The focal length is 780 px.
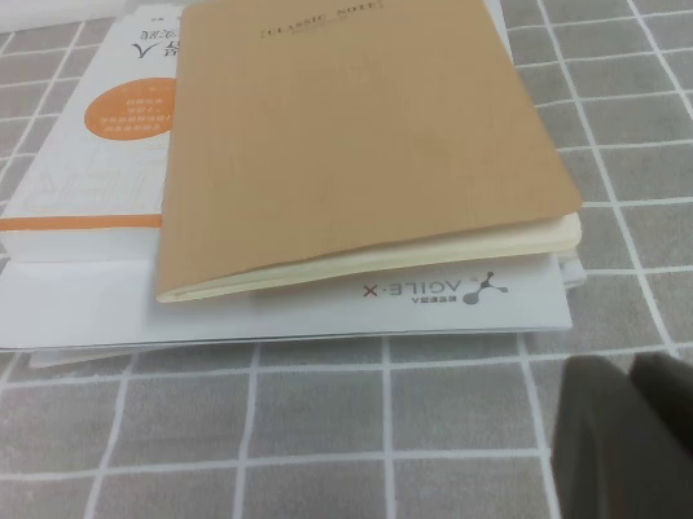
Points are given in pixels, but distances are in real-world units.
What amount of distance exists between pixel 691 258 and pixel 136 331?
0.203 m

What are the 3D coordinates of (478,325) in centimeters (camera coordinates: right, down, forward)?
(4.3, 2.2, 25.7)

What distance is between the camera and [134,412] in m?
0.272

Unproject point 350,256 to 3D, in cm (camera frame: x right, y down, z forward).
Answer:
(0.1, -0.1, 25.4)

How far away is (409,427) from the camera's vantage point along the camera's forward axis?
0.255m

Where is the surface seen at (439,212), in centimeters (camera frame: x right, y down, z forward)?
(3.0, -1.5, 25.7)

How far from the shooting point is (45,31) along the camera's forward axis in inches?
19.29

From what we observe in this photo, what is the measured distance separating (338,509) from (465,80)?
0.554 feet

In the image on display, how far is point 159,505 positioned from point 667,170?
24.0 centimetres

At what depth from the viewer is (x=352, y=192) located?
0.888 feet

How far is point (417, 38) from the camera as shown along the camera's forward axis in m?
0.335

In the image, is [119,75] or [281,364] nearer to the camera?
[281,364]

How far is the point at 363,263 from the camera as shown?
25.3cm

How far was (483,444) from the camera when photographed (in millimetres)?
248

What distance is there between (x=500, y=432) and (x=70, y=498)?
13.9 centimetres

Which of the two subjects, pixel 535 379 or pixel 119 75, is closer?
pixel 535 379

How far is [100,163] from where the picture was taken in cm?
31.4

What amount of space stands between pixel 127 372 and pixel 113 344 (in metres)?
0.017

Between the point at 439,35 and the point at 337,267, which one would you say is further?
the point at 439,35

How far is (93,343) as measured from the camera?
0.895 feet

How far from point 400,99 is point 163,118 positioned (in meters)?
0.102
